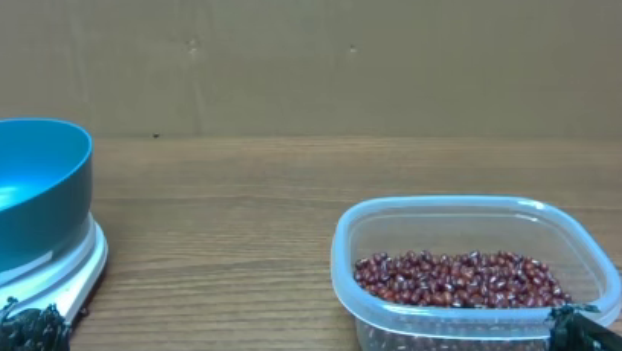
farther from camera: the surface at (394,257) or the surface at (215,154)?
Answer:
surface at (215,154)
Compare the surface at (403,57) with the surface at (264,284): which one is closer to the camera?
Answer:
surface at (264,284)
So how far away from us is the surface at (141,96) in this picture (cm)? Number only.
Answer:
61.9
Report the depth value at the surface at (304,112). Report lengths in cm. Number only.
Answer:
61.8
What's the distance to the surface at (404,284) from the camera position (cm)? Number only.
Answer:
31.8
How far does the surface at (394,257) sit from the surface at (304,112) (cm)? Number only.
Answer:
30.4
